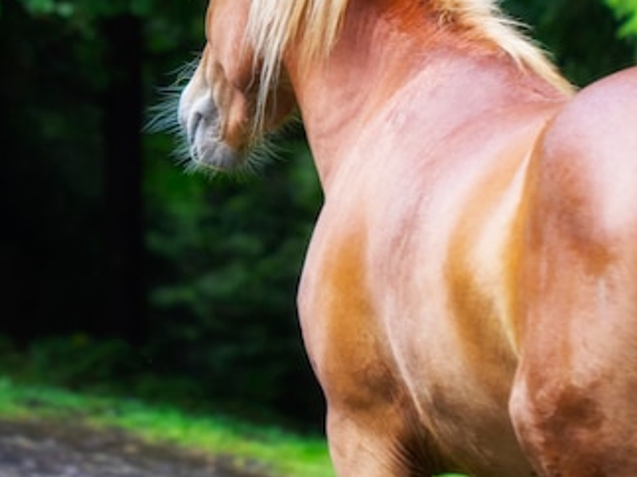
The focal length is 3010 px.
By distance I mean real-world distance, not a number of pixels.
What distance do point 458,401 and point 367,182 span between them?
114cm

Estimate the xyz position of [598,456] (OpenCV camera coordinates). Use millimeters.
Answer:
(501, 390, 5385)

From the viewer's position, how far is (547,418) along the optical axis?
216 inches

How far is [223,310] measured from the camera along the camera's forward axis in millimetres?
24689

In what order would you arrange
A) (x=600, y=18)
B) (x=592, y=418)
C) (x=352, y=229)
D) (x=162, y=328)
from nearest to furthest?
(x=592, y=418) → (x=352, y=229) → (x=600, y=18) → (x=162, y=328)

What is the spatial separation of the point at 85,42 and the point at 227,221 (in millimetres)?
2015

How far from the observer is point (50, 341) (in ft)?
79.2

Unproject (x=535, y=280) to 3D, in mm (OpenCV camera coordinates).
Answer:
(401, 78, 5561)

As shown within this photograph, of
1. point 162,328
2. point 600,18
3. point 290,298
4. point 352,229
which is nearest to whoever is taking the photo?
point 352,229

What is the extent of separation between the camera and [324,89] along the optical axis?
8.43 meters

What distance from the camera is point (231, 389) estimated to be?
972 inches

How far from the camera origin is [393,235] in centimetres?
673

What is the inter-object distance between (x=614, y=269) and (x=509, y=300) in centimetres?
52

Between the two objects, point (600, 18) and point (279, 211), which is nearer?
point (600, 18)

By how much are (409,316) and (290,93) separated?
106 inches

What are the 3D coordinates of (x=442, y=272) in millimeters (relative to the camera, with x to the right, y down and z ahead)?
(255, 71, 6172)

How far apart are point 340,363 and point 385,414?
17 cm

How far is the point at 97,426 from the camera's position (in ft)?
61.2

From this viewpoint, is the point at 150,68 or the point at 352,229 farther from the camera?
the point at 150,68

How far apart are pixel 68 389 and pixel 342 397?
15.2 metres

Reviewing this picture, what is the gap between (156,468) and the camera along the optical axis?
16589 millimetres

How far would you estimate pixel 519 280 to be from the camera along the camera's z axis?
5.68 m
